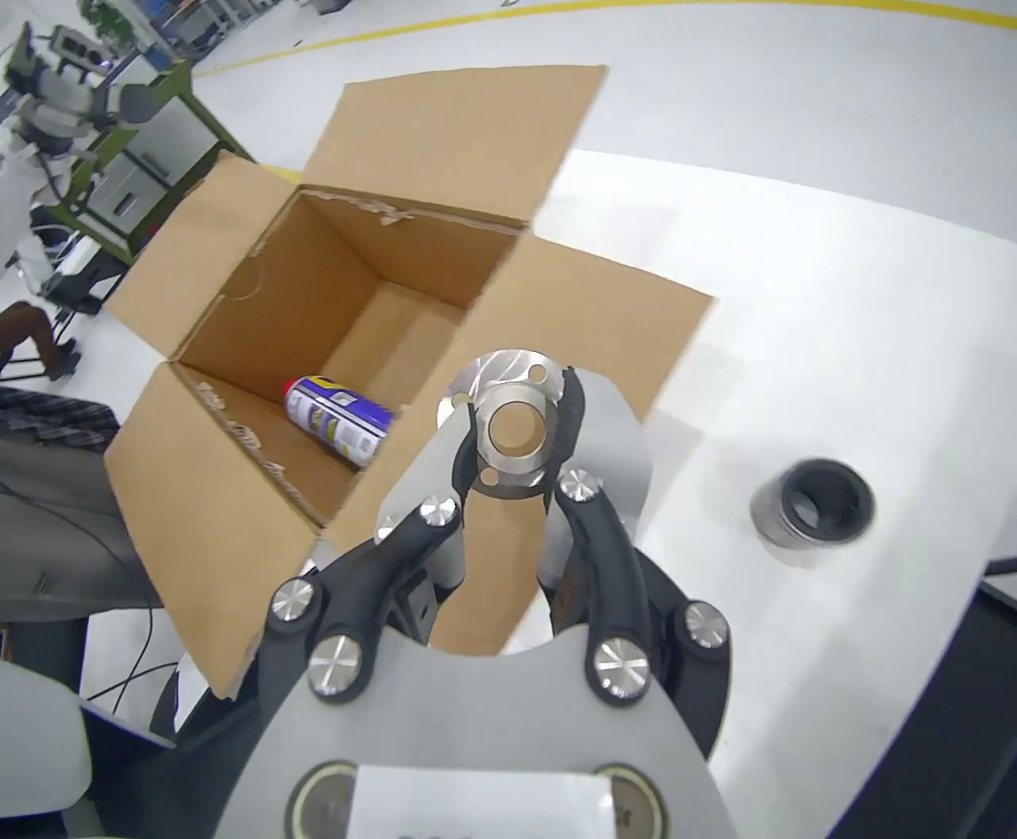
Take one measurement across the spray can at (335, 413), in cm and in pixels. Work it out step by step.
True span ≈ 5.8 cm
Opposite edges: (319, 439), (350, 390)
Span in the image = √((350 - 319)² + (439 - 390)²) = 58 px
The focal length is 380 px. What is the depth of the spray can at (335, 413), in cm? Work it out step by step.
Depth = focal length · true span / span in the image = 380 · 5.8 / 58 = 38.0 cm
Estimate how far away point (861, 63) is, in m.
1.07
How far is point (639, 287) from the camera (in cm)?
20.0
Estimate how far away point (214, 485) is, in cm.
26.8
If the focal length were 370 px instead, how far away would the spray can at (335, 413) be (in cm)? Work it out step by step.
Depth = focal length · true span / span in the image = 370 · 5.8 / 58 = 37.0 cm
